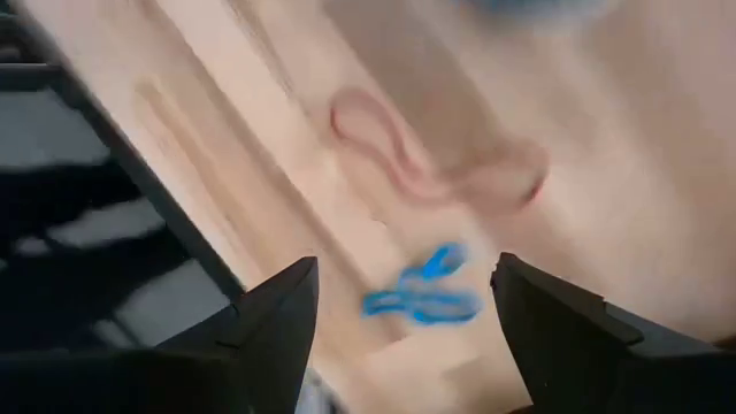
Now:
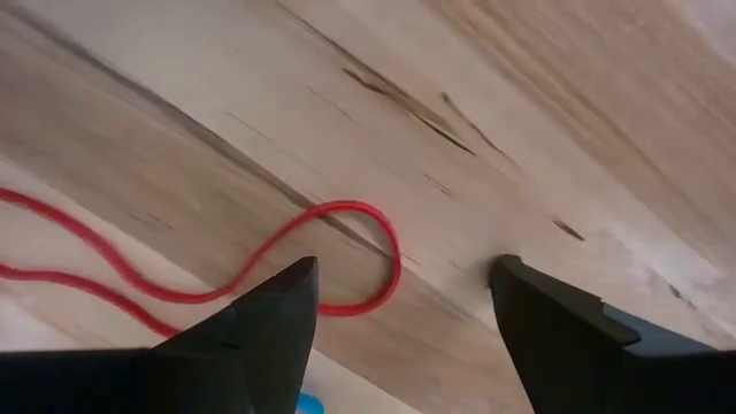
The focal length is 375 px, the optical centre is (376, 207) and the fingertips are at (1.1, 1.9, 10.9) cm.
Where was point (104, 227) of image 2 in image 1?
[399, 118]
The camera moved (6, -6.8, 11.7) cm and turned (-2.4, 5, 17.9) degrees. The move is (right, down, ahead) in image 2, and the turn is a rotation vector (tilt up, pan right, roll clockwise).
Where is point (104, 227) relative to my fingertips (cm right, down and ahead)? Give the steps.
In image 1: (399, 118)
Lens distortion: small
Corrected for the turn = (399, 118) rotated by (2.4, -5, -17.9) degrees = (336, 104)
Shift in x = 336 - 104 = 232 px
Pixels from centre = 336 - 376 = -40 px
Depth = (focal length * move right - pixels from centre * move ahead) / shift = (375 * 6 - (-40) * 11.7) / 232 = (2250 - (-468)) / 232 = 2718 / 232 = 11.7 cm
Right of the camera = (x - centre x) * depth / focal length = (104 - 376) * 11.7 / 375 = -8.5 cm
Down from the camera = (y - centre y) * depth / focal length = (227 - 207) * 11.7 / 375 = 0.6 cm
Offset = (right, down, depth) - fingertips = (-8.5, 0.6, 11.7) - (1.1, 1.9, 10.9) = (-9.6, -1.3, 0.8) cm
Between the fingers? no
